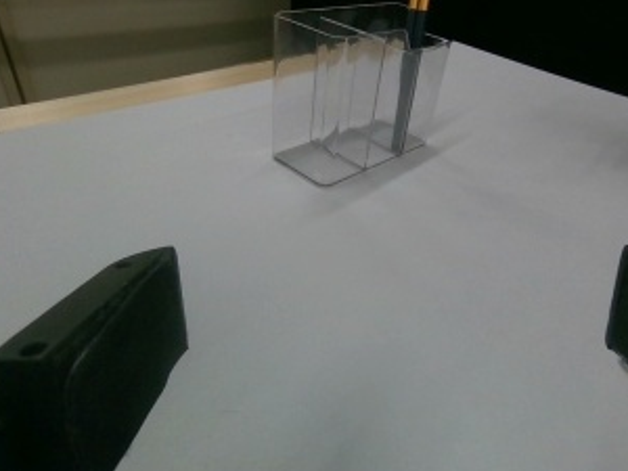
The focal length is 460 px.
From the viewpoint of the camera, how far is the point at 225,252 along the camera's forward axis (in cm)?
25.9

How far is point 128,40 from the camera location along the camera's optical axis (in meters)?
1.46

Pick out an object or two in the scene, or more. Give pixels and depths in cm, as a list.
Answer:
- holder (361, 93): 28.8 cm

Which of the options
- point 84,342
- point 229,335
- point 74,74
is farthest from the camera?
point 74,74

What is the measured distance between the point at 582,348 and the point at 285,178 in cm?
21.2

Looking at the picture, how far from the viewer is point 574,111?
18.85 inches

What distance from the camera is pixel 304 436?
0.18 metres

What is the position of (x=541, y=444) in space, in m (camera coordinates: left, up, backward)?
(-0.092, -0.085, -0.176)

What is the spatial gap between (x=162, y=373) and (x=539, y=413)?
172mm

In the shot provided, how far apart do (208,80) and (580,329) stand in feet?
1.47

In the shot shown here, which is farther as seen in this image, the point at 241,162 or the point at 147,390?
the point at 241,162

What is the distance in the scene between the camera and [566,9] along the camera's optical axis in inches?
31.72

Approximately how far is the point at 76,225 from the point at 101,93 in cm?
24.7

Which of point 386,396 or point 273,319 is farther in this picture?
point 273,319

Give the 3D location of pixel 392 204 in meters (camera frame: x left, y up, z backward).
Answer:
(-0.054, 0.022, -0.309)

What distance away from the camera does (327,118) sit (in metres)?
0.29

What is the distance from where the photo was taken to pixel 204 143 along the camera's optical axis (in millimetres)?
356

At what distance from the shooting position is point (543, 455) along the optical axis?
0.17 meters
